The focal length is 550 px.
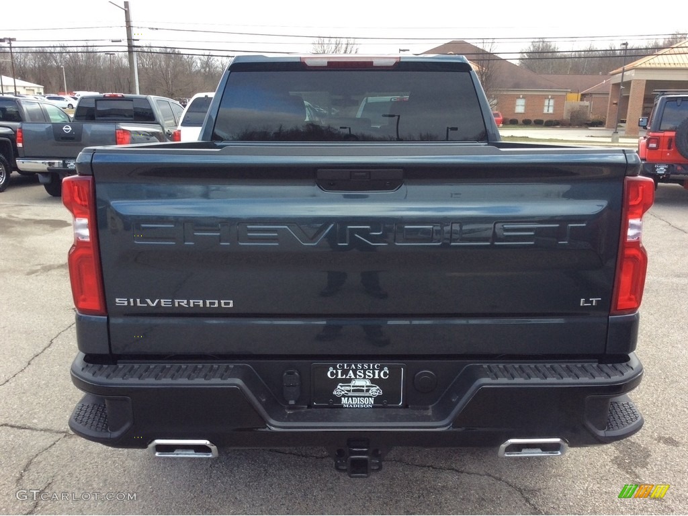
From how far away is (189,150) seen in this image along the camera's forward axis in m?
2.11

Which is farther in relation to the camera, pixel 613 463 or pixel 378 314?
pixel 613 463

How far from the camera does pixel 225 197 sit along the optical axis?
208 cm

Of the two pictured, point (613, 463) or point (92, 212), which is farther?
point (613, 463)

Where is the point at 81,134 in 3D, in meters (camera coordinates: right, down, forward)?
(-4.93, -2.32, 10.37)

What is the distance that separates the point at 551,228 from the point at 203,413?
5.03 ft

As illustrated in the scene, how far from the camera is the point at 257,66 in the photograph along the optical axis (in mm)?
3559

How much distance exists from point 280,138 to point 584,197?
2.10m

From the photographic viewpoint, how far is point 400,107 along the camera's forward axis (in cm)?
365

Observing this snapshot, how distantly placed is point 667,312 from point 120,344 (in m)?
5.19

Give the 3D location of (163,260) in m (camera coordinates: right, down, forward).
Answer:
(-0.69, 0.01, 2.12)

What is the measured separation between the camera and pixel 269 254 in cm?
211

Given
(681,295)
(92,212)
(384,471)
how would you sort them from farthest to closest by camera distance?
(681,295)
(384,471)
(92,212)

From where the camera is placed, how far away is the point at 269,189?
2.09 metres

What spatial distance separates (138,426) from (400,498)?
1.34 metres

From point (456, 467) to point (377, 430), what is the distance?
3.46ft

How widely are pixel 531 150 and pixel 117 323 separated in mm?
1766

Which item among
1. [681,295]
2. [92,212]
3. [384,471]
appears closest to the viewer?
[92,212]

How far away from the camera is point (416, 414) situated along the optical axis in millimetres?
2256

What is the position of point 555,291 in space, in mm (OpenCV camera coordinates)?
(827, 130, 2150)

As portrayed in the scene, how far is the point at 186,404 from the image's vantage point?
2176 mm

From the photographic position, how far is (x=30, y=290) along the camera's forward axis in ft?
19.7

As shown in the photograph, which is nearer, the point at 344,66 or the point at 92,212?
the point at 92,212
